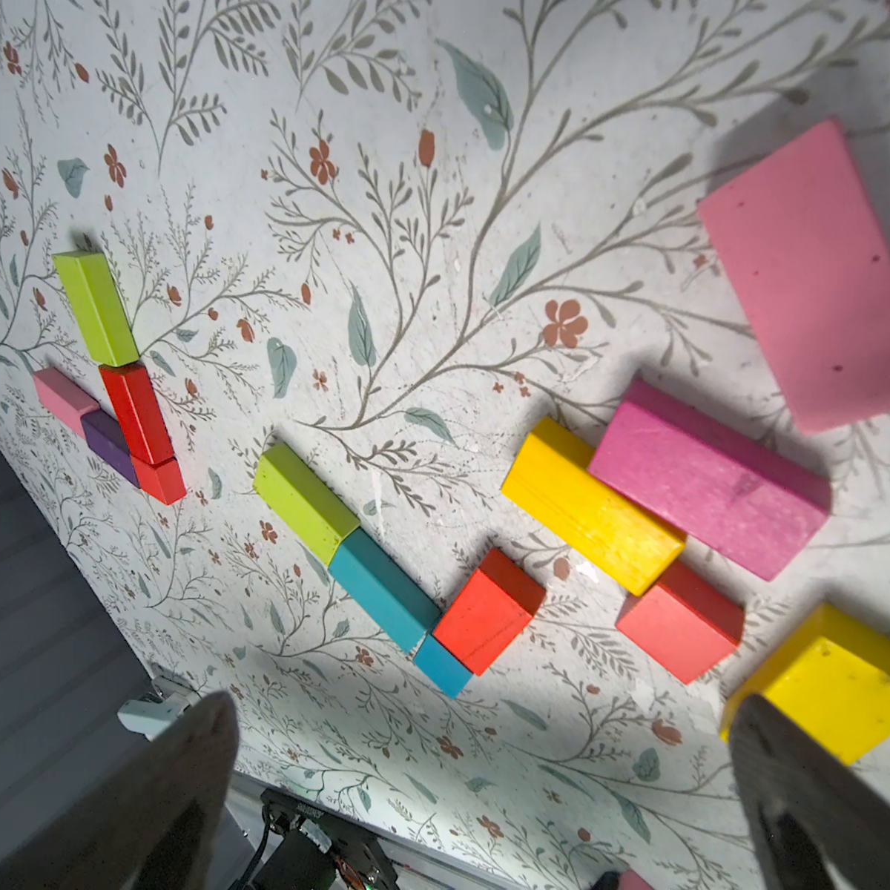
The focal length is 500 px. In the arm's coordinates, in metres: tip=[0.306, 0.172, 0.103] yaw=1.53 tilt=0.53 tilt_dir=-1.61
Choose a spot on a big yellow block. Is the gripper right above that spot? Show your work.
Big yellow block: pixel (839, 678)
Where the gripper would land: (624, 500)
Offset right in the picture ~ 0.067 m
Offset up in the picture ~ -0.035 m
Picture right, in the arm's axes = (cos(yaw), sin(yaw)) = (cos(1.53), sin(1.53)) = (0.041, 0.999)
Picture up, in the arm's axes = (-sin(yaw), cos(yaw)) = (-0.999, 0.041)
Move = offset right * picture right + offset up * picture up = 0.067 * (0.041, 0.999) + (-0.035) * (-0.999, 0.041) = (0.038, 0.065) m
New position = tip + move = (0.306, 0.172) + (0.038, 0.065) = (0.344, 0.237) m
Distance to move = sqrt(0.038**2 + 0.065**2) = 0.075 m
Lined up (within 0.02 m)? 0.075 >= 0.02, so no
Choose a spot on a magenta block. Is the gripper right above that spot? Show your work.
Magenta block: pixel (726, 489)
Where the gripper would land: (624, 500)
Offset right in the picture ~ 0.028 m
Offset up in the picture ~ 0.012 m
Picture right, in the arm's axes = (cos(yaw), sin(yaw)) = (cos(1.53), sin(1.53)) = (0.041, 0.999)
Picture up, in the arm's axes = (-sin(yaw), cos(yaw)) = (-0.999, 0.041)
Move = offset right * picture right + offset up * picture up = 0.028 * (0.041, 0.999) + 0.012 * (-0.999, 0.041) = (-0.011, 0.028) m
New position = tip + move = (0.306, 0.172) + (-0.011, 0.028) = (0.295, 0.200) m
Distance to move = sqrt((-0.011)**2 + 0.028**2) = 0.030 m
Lined up (within 0.02 m)? 0.030 >= 0.02, so no
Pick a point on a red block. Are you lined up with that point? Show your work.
Red block: pixel (681, 622)
Where the gripper would land: (624, 500)
Offset right in the picture ~ 0.024 m
Offset up in the picture ~ -0.038 m
Picture right, in the arm's axes = (cos(yaw), sin(yaw)) = (cos(1.53), sin(1.53)) = (0.041, 0.999)
Picture up, in the arm's axes = (-sin(yaw), cos(yaw)) = (-0.999, 0.041)
Move = offset right * picture right + offset up * picture up = 0.024 * (0.041, 0.999) + (-0.038) * (-0.999, 0.041) = (0.039, 0.022) m
New position = tip + move = (0.306, 0.172) + (0.039, 0.022) = (0.345, 0.194) m
Distance to move = sqrt(0.039**2 + 0.022**2) = 0.045 m
Lined up (within 0.02 m)? 0.045 >= 0.02, so no
